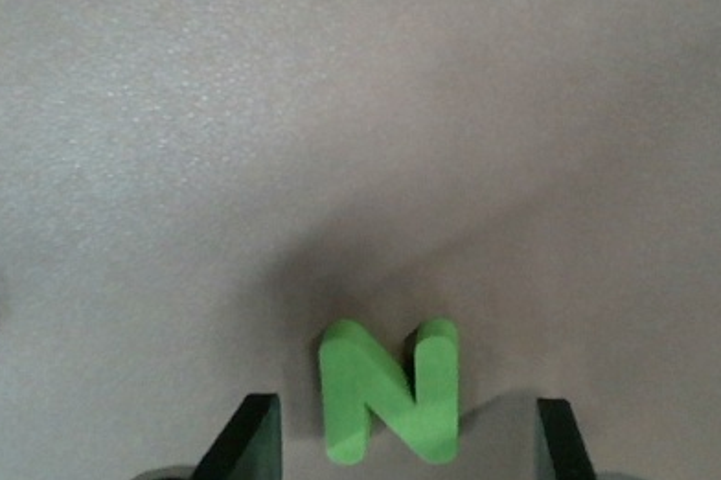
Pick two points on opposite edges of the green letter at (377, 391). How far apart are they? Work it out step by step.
True size ≈ 2.9 cm
Edge pixels: (323, 393), (457, 390)
Size in the image = √((457 - 323)² + (393 - 390)²) = 134 px
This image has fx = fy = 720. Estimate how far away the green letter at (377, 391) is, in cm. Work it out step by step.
Depth = focal length × true size / size in the image = 720 × 2.9 / 134 = 15.6 cm
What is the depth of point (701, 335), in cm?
16.1
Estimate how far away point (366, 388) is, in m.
0.155
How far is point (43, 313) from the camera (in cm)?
15.9
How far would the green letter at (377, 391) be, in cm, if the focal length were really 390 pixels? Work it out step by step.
Depth = focal length × true size / size in the image = 390 × 2.9 / 134 = 8.4 cm
